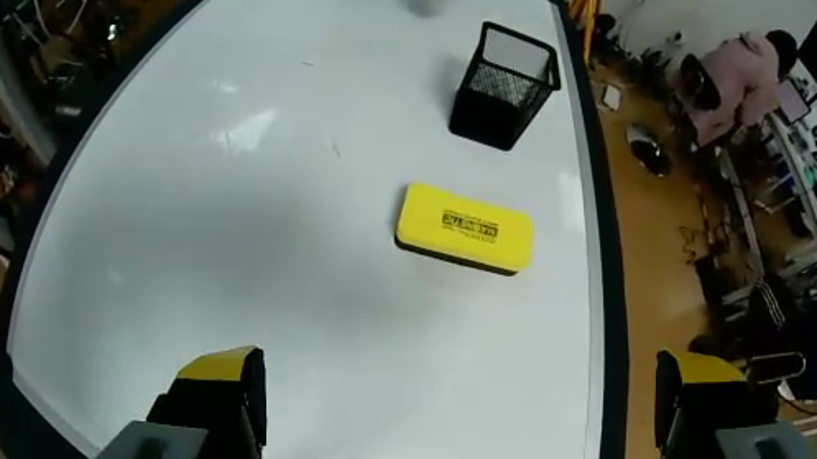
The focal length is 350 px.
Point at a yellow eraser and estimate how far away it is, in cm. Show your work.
Location: (446, 226)
Endpoints: (402, 213), (531, 249)
Size in pixels = √((531 − 402)² + (249 − 213)²) = 134 px
True size ≈ 10.9 cm
Depth = focal length × true size ÷ size in pixels = 350 × 10.9 ÷ 134 = 28.5 cm
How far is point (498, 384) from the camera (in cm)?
24.2
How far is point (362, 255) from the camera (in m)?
0.261
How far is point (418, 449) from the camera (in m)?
0.201
